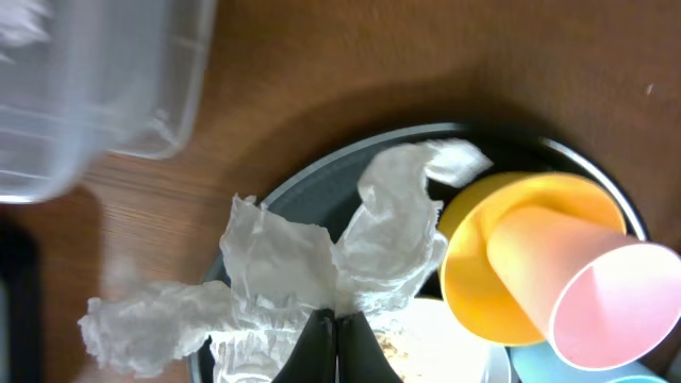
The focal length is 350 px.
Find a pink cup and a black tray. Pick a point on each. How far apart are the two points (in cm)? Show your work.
Pink cup: at (592, 280), depth ≈ 19.0 cm
Black tray: at (315, 198), depth ≈ 23.7 cm
Gap across the image ≈ 16.4 cm
Depth gap = 23.7 − 19.0 = 4.7 cm
Total distance = √(gap across the image² + depth gap²) = √(16.4² + 4.7²) = 17.1 cm
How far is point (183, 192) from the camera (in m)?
0.230
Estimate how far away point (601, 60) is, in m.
0.233
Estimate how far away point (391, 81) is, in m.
0.224
